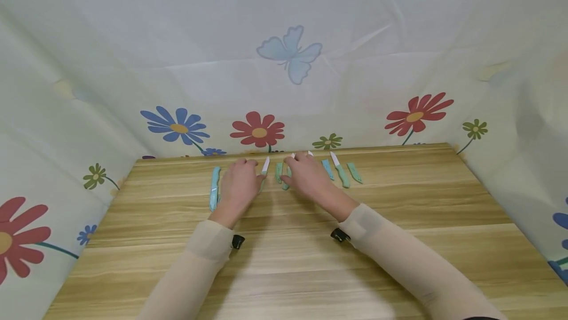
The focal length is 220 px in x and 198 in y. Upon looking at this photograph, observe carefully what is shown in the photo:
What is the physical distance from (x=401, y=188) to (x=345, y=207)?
252 mm

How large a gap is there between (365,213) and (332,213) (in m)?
0.064

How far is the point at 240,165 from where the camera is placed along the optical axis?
48.2 centimetres

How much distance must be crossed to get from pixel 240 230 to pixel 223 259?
5.31 inches

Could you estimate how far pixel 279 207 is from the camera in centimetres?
56.4

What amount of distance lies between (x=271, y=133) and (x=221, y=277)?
39.8 cm

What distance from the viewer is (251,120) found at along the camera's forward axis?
561 millimetres

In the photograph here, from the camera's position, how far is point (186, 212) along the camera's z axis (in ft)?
1.810

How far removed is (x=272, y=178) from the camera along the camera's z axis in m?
0.627

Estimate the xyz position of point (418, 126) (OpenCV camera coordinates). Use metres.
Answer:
(0.379, -0.112, 0.635)

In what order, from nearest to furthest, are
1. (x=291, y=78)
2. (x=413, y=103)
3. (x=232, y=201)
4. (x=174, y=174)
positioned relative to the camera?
(x=232, y=201) < (x=291, y=78) < (x=413, y=103) < (x=174, y=174)

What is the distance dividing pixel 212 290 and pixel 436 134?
74.8cm

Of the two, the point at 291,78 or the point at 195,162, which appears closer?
the point at 291,78

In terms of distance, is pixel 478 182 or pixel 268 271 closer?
pixel 268 271

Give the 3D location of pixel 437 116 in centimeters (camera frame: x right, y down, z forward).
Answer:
(40.9, -13.7, 60.1)

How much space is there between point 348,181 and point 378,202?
0.316 feet

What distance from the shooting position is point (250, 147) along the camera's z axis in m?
0.665

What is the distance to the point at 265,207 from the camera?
567mm

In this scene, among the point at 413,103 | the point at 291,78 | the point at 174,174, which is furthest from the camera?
the point at 174,174

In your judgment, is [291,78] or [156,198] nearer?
[291,78]

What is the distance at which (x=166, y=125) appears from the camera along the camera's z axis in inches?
22.09

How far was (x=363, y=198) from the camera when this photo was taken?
1.863 ft

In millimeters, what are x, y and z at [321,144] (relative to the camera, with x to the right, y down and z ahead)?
(100, -58, 675)
